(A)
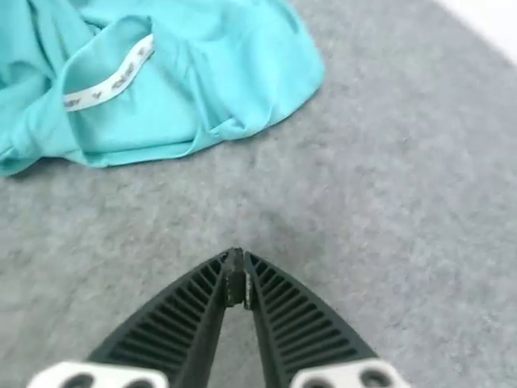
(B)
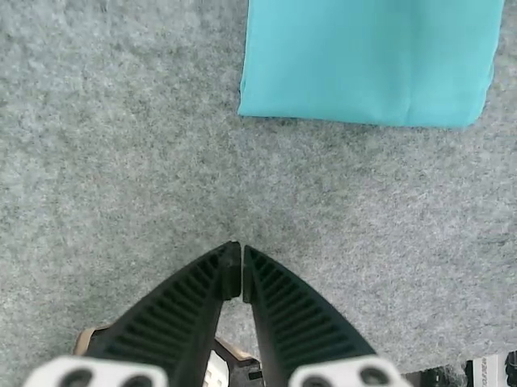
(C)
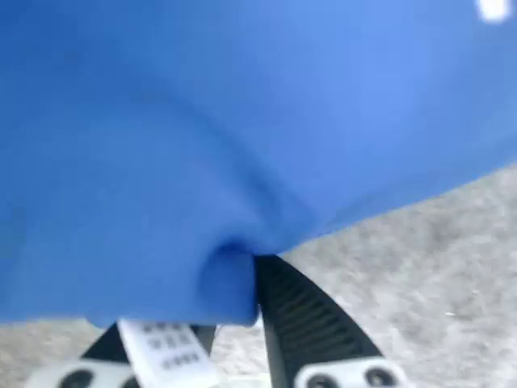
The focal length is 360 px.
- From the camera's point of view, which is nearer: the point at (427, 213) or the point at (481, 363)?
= point at (427, 213)
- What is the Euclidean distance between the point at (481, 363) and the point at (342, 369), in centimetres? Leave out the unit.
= 12.4
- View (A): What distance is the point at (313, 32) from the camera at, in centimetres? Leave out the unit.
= 30.3
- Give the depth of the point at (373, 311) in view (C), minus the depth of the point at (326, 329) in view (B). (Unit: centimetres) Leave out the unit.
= 5.8
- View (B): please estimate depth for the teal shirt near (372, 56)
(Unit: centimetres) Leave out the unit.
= 20.4
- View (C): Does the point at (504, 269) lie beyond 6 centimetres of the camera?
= yes
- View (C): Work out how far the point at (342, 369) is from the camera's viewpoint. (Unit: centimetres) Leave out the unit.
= 7.6
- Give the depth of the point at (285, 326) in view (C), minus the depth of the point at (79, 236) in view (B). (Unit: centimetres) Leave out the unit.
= -15.2
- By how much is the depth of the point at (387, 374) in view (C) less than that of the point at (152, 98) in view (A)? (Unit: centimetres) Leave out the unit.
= 15.0
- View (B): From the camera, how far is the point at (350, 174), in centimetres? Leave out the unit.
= 24.7
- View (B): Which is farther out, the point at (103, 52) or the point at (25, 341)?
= point at (25, 341)
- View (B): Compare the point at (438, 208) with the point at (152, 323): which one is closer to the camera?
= point at (152, 323)
